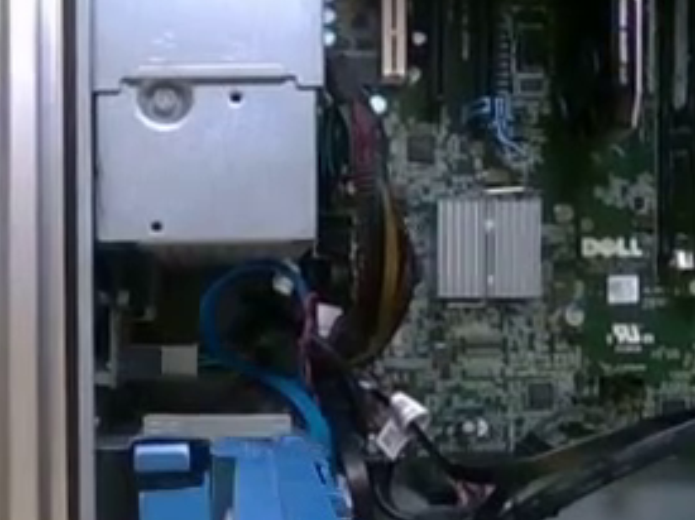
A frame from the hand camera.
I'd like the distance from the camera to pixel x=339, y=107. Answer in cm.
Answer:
36.5 centimeters.
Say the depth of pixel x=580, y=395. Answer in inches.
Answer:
17.5 inches.
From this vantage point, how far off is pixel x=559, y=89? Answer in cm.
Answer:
44.8 centimeters.
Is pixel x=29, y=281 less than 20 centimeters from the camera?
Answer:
No.
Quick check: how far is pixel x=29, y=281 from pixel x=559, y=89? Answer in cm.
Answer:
24.4 centimeters.
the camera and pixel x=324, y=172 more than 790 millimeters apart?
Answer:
No.
